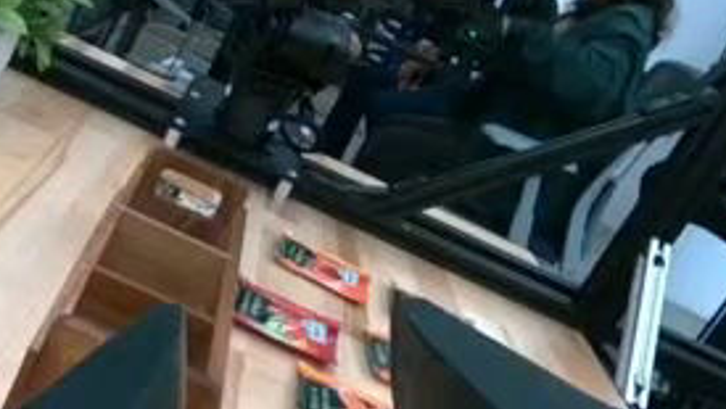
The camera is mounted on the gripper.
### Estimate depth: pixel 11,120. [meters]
0.611m

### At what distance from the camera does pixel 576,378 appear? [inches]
28.4in

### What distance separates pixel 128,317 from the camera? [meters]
0.379m

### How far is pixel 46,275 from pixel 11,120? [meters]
0.215m

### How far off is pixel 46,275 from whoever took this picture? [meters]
0.446m

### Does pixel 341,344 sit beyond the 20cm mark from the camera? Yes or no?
yes

